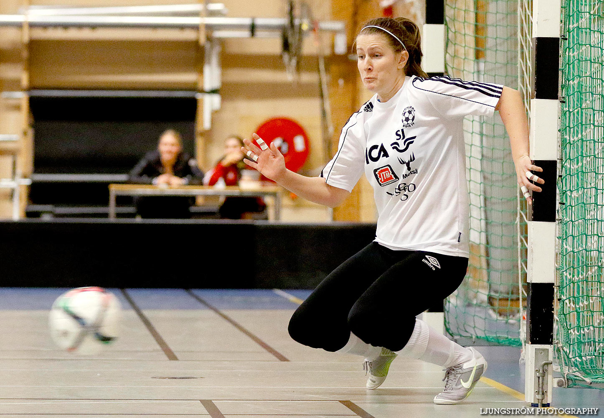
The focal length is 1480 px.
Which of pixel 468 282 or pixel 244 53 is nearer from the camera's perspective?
pixel 468 282

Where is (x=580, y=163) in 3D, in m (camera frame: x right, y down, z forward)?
(1.32, -0.22, 7.03)

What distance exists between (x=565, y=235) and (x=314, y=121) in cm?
1754

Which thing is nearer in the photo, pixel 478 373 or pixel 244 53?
pixel 478 373

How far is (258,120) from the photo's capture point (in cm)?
2416

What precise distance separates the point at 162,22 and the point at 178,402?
17.0 meters

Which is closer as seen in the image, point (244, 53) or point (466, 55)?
point (466, 55)

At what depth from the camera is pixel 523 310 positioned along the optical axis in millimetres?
8594

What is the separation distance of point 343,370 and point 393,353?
3.37ft

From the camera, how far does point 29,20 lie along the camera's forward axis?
72.6 feet

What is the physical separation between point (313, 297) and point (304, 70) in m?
18.5

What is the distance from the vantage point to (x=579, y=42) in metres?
6.83

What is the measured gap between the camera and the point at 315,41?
76.1ft

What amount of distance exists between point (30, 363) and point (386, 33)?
269 cm

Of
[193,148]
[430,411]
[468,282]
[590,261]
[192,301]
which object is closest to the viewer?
[430,411]

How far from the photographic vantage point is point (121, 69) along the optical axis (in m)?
23.8

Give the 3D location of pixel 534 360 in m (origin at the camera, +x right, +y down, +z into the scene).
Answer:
(0.85, 0.55, 5.40)

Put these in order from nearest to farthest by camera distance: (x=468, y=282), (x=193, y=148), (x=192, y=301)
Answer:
(x=468, y=282)
(x=192, y=301)
(x=193, y=148)

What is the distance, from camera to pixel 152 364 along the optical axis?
733 centimetres

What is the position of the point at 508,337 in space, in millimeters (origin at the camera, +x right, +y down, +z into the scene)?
(1251, 776, 8992)

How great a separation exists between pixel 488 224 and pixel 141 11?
42.0 feet

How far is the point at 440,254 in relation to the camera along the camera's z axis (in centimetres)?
557

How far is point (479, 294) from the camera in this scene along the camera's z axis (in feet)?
39.1
